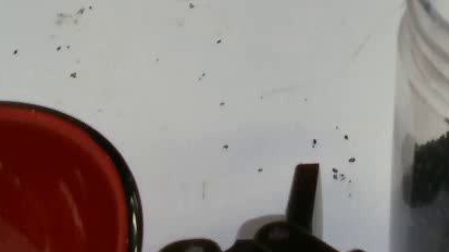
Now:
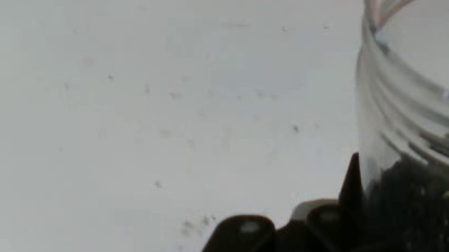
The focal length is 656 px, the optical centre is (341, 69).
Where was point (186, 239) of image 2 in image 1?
[62, 31]
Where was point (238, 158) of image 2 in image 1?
out of view
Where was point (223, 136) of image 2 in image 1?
out of view
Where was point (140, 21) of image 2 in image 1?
out of view
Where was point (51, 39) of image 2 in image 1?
out of view
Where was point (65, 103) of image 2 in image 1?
out of view
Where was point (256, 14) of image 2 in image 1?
out of view
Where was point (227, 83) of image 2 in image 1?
out of view
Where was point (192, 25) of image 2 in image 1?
out of view
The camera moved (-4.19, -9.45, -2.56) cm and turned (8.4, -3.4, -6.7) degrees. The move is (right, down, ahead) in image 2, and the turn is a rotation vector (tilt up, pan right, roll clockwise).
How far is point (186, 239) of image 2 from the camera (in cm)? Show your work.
Same point in image 1: (62, 31)
Lens distortion: small
With the camera's turn undone = (62, 31) rotated by (-8.4, 3.4, 6.7) degrees = (108, 98)
Disparity in y = 98 - 239 = -141 px
Pixels from centre = 98 - 69 = 29 px
Depth = (focal length × move down - pixels from centre × move ahead) / disparity = (656 × (-9.45) - 29 × (-2.56)) / (-141) = (-6199.2 - (-74.24)) / (-141) = -6124.96 / (-141) = 43.4 cm
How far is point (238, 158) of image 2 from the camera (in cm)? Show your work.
Same point in image 1: out of view, so can't triangulate
Depth ≈ 49.9 cm
